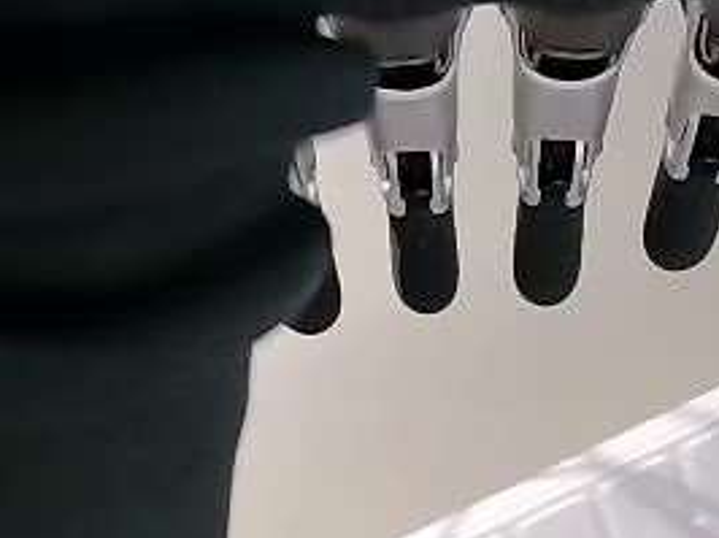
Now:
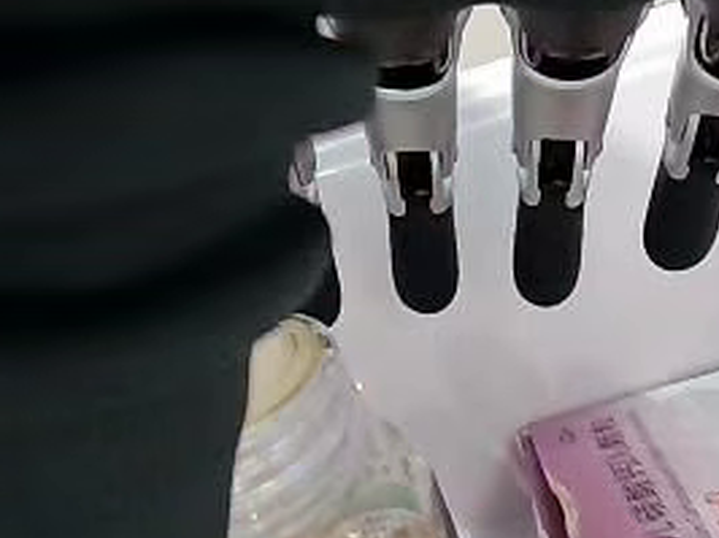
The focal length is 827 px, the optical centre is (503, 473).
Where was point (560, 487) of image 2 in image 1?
out of view
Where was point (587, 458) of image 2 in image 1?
out of view
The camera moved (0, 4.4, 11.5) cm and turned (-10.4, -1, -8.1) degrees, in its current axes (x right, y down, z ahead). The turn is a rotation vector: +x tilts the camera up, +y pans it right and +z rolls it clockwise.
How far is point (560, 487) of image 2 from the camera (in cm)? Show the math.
In image 1: out of view, so can't triangulate
Depth by eye ≈ 18.9 cm
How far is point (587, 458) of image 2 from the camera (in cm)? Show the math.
In image 1: out of view, so can't triangulate
Depth by eye ≈ 19.5 cm
